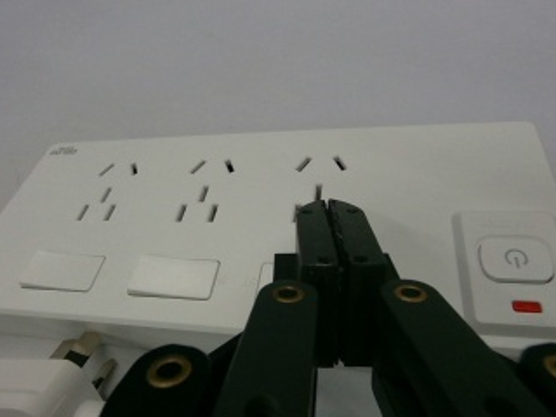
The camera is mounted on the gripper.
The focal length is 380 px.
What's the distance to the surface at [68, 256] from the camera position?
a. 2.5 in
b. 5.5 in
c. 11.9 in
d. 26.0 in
b.

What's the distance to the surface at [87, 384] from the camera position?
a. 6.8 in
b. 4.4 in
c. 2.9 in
b.

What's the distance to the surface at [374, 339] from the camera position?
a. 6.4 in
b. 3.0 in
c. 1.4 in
b.

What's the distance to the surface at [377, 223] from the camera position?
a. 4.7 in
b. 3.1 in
a.

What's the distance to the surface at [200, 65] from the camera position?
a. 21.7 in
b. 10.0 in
b.

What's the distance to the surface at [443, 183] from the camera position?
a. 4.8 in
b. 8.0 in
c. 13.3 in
a.

